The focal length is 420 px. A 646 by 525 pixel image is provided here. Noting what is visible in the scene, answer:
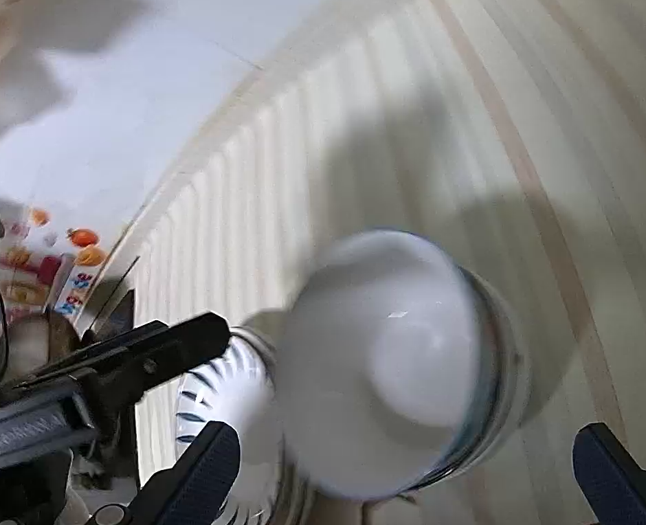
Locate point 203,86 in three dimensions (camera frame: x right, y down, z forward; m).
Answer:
(-0.165, -0.230, 0.513)

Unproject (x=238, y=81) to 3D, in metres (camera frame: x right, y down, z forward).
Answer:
(-0.118, -0.234, 0.511)

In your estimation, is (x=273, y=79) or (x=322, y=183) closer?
(x=322, y=183)

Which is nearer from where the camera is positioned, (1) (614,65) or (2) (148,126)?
(1) (614,65)

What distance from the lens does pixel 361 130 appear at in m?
0.377

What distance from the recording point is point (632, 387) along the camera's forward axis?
178 mm

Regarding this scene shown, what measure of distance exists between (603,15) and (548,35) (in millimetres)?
49

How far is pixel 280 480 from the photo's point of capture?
322mm

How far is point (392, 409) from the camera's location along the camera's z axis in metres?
0.260

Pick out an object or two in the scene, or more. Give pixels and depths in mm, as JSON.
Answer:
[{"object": "plate", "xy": [229, 410], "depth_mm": 399}, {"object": "bowls", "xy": [400, 376], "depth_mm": 263}]

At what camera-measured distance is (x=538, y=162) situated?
25.0 centimetres

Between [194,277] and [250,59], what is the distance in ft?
0.934

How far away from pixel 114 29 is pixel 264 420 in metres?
0.459

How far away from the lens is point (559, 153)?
240 mm

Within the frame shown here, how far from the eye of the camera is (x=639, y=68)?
207 mm

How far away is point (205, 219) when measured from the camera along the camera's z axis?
1.813 feet

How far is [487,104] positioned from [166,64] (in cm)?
39.0

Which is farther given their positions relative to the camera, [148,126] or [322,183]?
[148,126]
